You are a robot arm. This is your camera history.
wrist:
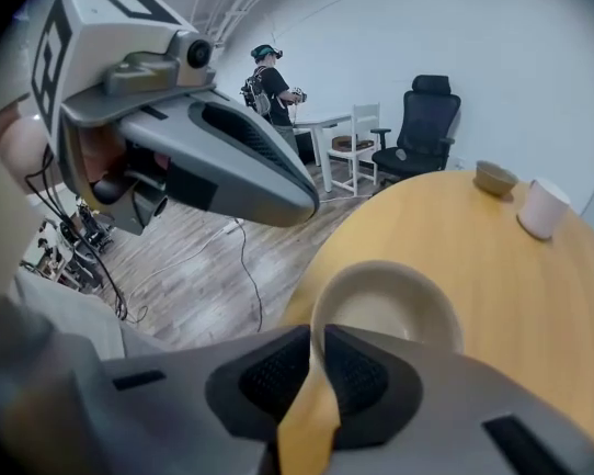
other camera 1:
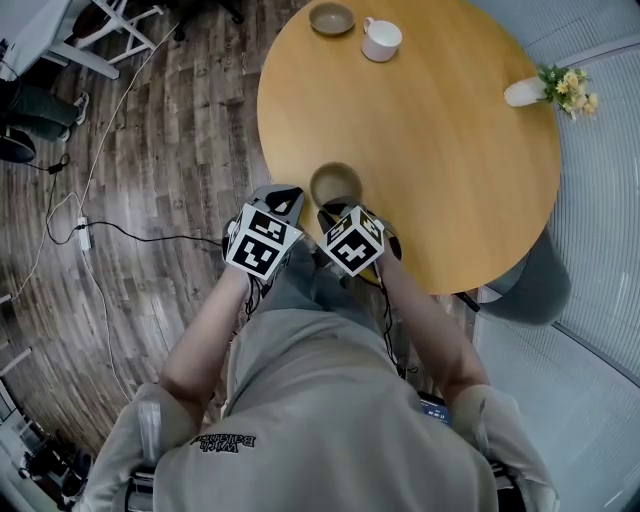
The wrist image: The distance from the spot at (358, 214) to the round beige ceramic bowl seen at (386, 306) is 18 cm.
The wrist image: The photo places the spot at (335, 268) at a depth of 22 cm.
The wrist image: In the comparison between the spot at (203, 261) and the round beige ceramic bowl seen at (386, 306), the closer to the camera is the round beige ceramic bowl seen at (386, 306).
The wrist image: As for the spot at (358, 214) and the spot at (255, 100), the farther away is the spot at (255, 100).
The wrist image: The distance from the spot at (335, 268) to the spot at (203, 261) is 158 cm.
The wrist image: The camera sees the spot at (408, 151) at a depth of 119 cm.
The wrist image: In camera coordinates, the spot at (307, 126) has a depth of 137 cm.
